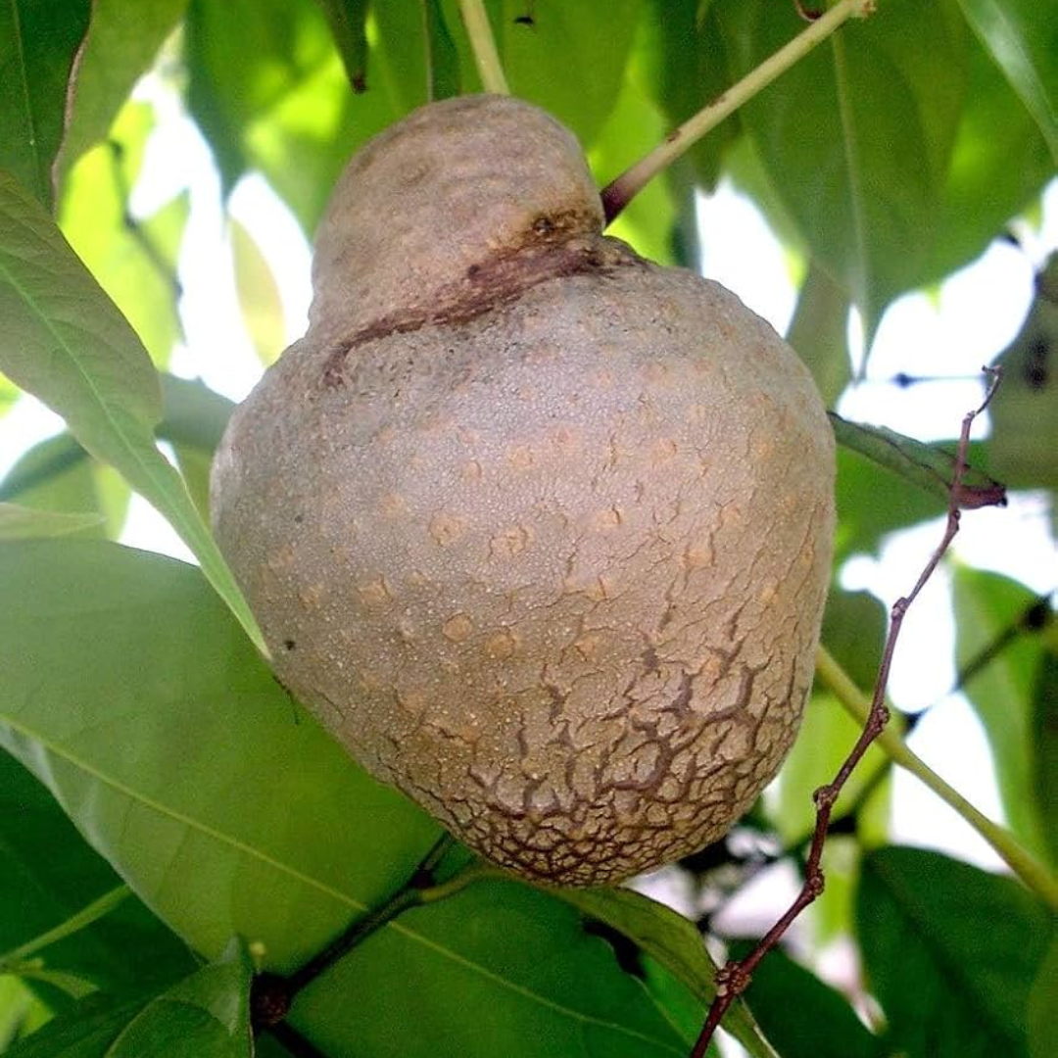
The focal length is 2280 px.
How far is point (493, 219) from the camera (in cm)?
29.7
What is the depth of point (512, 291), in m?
0.291
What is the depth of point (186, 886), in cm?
31.9
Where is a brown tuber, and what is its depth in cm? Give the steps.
Pixel: (530, 509)
Opposite edges: (408, 118), (647, 869)
Span in the image = √((647 − 408)² + (869 − 118)²) = 788 px
Real span ≈ 9.8 cm
Depth = focal length × real span ÷ span in the image = 2280 × 9.8 ÷ 788 = 28.4 cm
